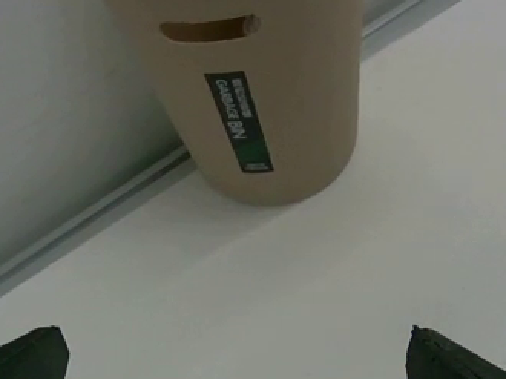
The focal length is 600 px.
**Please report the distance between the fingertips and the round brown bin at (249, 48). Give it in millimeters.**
267 mm in a straight line.

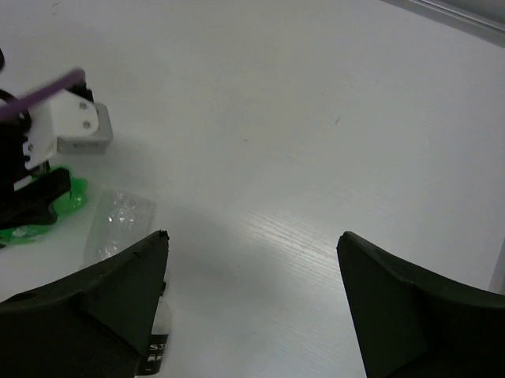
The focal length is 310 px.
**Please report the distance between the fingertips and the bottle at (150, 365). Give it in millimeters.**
286 mm in a straight line.

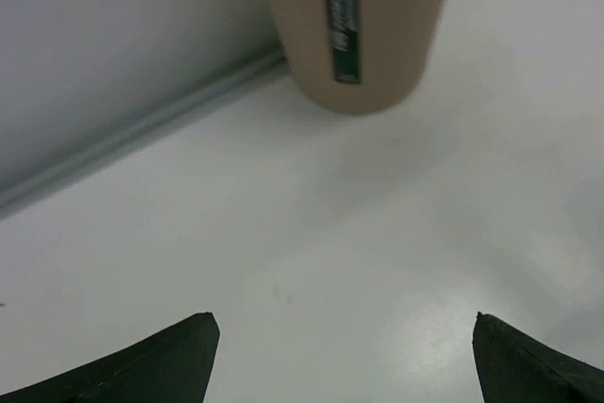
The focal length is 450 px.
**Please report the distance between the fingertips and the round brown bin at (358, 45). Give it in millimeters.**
321 mm in a straight line.

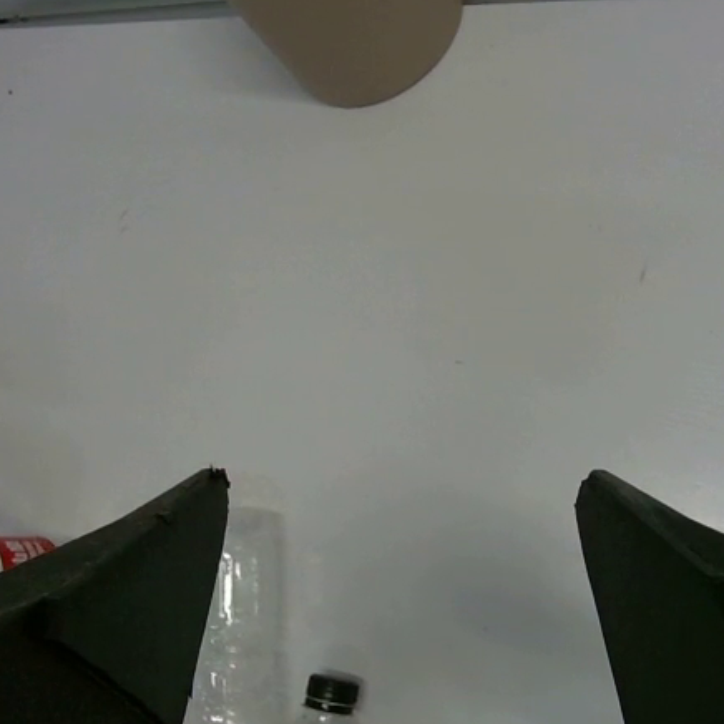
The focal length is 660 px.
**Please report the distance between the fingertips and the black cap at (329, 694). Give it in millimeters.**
301 mm in a straight line.

